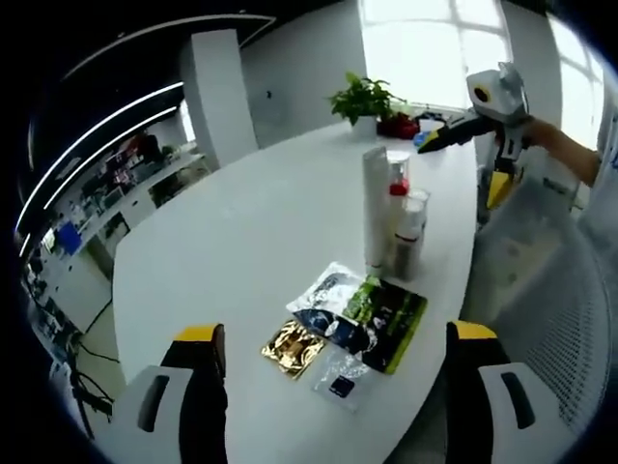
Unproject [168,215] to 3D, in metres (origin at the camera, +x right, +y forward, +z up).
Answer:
(-0.656, 0.646, 0.096)

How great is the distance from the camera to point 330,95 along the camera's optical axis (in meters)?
2.135

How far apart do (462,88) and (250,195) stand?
7.428 ft

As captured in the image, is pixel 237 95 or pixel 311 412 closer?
pixel 311 412

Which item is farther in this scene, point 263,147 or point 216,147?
point 263,147

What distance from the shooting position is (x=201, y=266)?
370 mm

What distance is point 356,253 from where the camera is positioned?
1.120ft

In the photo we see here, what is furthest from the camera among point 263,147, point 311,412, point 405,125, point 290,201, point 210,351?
point 263,147

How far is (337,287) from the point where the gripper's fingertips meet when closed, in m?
0.168

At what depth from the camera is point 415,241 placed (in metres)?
0.233

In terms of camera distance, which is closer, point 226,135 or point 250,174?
point 250,174

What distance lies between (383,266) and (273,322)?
6.74 inches

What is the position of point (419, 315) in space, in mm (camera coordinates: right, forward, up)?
(117, 233, -99)

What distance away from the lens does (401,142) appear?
2.887 ft

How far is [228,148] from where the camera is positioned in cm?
229.0

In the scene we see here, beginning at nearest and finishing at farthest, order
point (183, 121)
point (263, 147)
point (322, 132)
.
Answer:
1. point (322, 132)
2. point (263, 147)
3. point (183, 121)

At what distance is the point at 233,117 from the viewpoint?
2.137 meters

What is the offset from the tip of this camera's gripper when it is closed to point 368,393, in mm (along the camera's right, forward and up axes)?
(45, 47, -116)

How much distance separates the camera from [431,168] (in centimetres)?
59.0

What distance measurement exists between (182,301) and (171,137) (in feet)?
18.061

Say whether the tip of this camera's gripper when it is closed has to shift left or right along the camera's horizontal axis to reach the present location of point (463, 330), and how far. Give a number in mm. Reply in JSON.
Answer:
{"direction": "right", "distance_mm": 70}

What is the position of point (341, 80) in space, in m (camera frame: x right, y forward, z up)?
(0.152, 1.939, 1.908)

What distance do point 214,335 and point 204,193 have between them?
82.9 cm

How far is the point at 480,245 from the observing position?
0.304 metres

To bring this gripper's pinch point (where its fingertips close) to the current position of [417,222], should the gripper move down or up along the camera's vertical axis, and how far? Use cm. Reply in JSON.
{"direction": "up", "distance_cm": 6.9}

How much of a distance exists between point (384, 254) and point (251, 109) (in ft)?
11.505

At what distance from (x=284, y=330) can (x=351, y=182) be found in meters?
0.440
